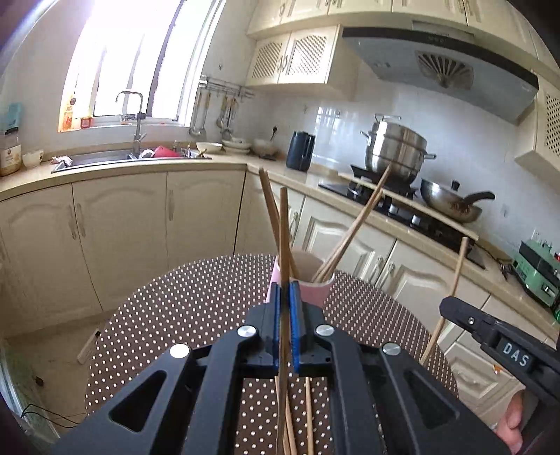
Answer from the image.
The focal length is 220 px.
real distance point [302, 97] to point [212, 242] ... 125 centimeters
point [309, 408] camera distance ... 19 centimeters
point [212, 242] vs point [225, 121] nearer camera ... Point [212, 242]
